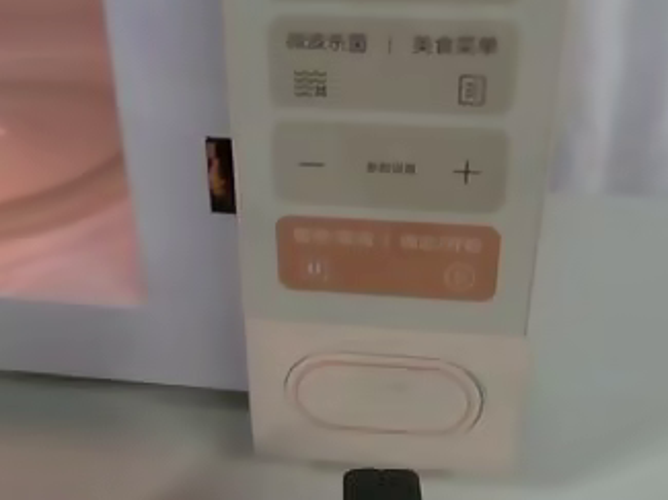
The photo places the orange key at a depth of 216 mm.
The estimated length of the orange key is 59 mm.
Physically, the pill-shaped button is about 57 mm in length.
